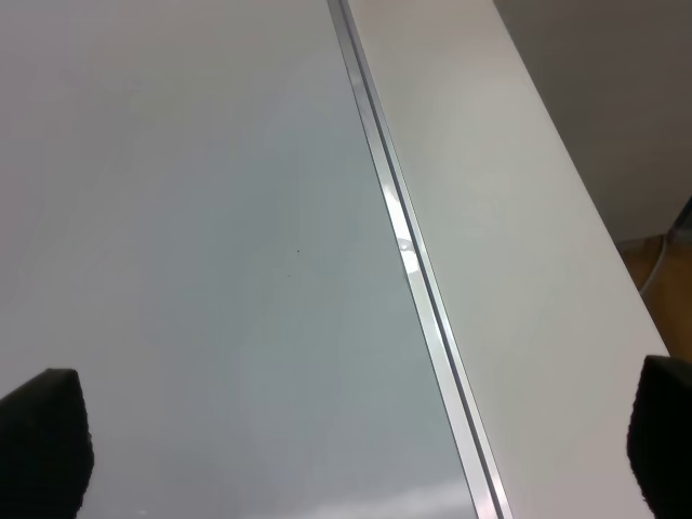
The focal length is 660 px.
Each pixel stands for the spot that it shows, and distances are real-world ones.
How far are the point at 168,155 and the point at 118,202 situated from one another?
0.06 m

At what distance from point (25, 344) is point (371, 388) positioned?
0.658 ft

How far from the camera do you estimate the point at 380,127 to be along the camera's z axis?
1.660 feet

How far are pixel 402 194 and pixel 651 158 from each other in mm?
747

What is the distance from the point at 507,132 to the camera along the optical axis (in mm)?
510

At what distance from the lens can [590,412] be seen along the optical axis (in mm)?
372

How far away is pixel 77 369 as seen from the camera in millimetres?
375

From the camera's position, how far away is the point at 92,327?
0.39 meters

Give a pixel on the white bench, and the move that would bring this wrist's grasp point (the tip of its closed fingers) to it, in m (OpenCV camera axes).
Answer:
(519,216), offset (0.116, -0.060, 0.338)

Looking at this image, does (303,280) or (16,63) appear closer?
(303,280)

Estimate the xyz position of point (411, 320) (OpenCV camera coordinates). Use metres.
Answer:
(0.039, 0.037, 0.404)

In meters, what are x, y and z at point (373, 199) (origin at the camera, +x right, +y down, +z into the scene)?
(0.018, -0.043, 0.464)

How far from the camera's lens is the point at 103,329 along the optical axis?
0.39m

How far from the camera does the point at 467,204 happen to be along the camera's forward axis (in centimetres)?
46.3

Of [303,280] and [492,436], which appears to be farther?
[303,280]

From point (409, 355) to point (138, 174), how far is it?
0.23 m

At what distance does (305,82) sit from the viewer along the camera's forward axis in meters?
0.54

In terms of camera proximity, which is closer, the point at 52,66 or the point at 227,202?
the point at 227,202
